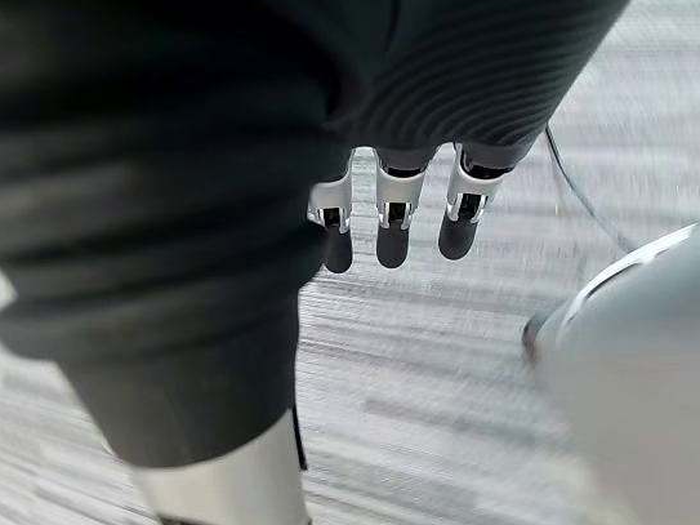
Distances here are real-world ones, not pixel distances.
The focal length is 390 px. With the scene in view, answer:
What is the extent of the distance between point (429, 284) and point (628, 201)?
28.4 centimetres

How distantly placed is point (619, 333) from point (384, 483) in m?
0.468

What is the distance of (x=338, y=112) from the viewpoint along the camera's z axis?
6.5cm

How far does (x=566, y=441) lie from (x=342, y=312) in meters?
0.367

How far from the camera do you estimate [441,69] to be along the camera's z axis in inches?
2.80

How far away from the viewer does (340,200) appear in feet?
0.498

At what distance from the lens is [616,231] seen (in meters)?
0.519

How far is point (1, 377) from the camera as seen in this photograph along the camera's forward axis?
0.933m

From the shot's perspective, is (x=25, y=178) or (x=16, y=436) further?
(x=16, y=436)

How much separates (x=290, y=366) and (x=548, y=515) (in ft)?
1.927

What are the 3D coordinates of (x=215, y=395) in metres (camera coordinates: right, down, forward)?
(-0.019, 0.019, 0.055)

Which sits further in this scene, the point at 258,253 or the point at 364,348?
the point at 364,348

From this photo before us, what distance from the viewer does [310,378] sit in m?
0.641

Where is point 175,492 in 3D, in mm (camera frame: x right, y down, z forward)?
(-26, 34, 56)

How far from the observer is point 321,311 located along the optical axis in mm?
655

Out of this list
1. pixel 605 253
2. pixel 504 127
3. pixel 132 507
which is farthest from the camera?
pixel 132 507

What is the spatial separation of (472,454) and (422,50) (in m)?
0.579

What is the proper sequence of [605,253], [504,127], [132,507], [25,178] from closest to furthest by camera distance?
1. [25,178]
2. [504,127]
3. [605,253]
4. [132,507]

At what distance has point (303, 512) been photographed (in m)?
0.069

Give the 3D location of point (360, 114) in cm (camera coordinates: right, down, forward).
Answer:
(0.2, -2.7, 7.5)

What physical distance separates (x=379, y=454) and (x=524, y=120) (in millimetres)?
584

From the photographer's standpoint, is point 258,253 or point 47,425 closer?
point 258,253

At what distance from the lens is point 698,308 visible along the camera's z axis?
14.4 centimetres
